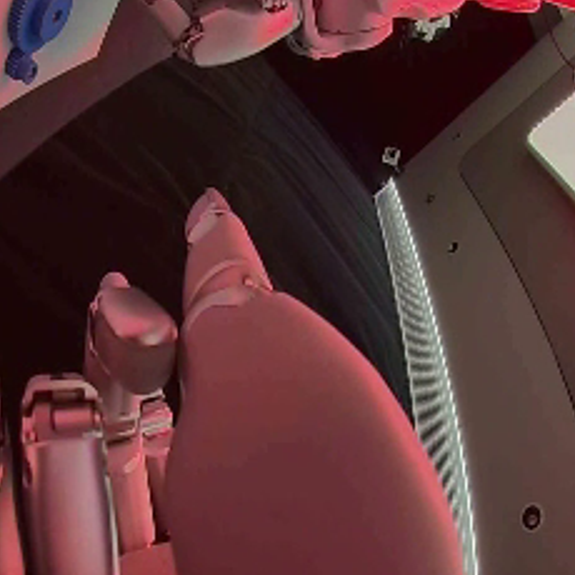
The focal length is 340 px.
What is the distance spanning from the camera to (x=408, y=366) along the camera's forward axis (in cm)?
211.5

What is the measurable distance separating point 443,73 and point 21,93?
3338mm

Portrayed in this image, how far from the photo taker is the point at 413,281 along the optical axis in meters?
2.43

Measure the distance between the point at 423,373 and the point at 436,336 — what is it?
22.0 centimetres

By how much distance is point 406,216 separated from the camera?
2774 mm

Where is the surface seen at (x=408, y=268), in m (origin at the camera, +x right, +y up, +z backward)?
(0.915, 0.124, -2.514)

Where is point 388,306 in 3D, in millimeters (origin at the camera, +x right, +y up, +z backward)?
(680, -90, -2251)

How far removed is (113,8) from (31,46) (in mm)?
156

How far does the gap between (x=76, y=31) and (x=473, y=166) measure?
9.404ft

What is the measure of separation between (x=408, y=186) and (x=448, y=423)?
1747 mm

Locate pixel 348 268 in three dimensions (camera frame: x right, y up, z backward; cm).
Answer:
(32.5, 8.1, -180.3)

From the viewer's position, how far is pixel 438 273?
2.29 metres

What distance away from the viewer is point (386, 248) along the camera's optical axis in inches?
108.52

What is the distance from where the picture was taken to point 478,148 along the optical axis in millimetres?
2539

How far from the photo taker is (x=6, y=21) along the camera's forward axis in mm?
151

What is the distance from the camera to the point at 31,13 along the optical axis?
0.529 ft

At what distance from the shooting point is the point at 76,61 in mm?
292
